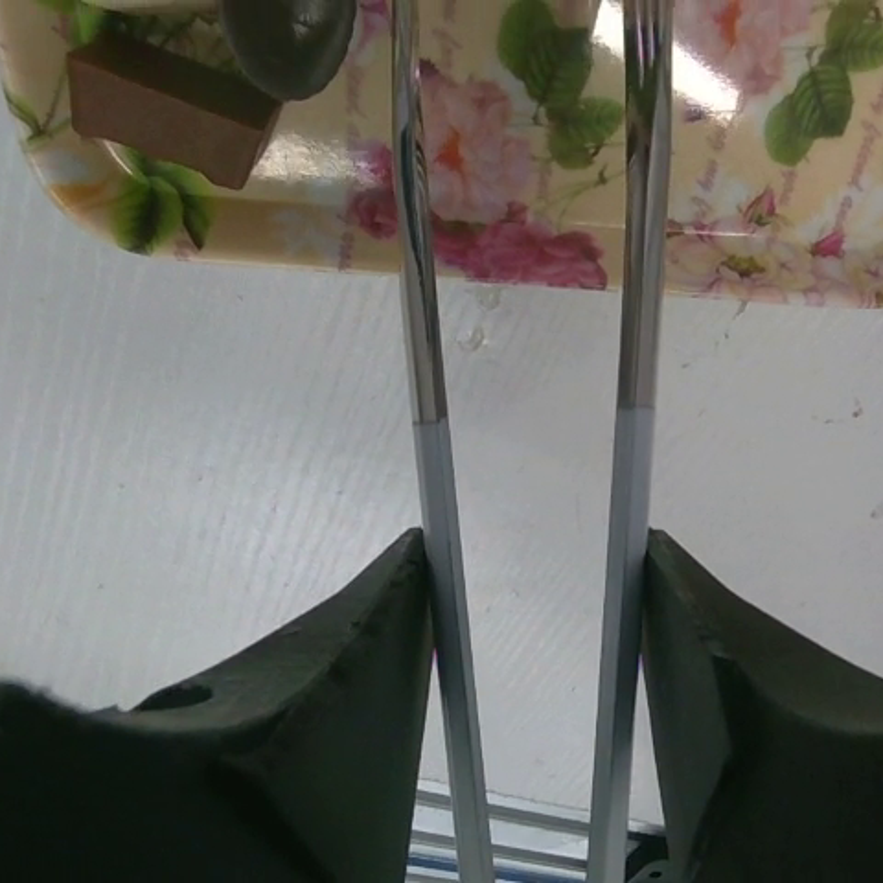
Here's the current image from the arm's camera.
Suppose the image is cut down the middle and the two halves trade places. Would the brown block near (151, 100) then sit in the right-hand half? yes
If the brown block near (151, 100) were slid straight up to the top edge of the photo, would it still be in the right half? no
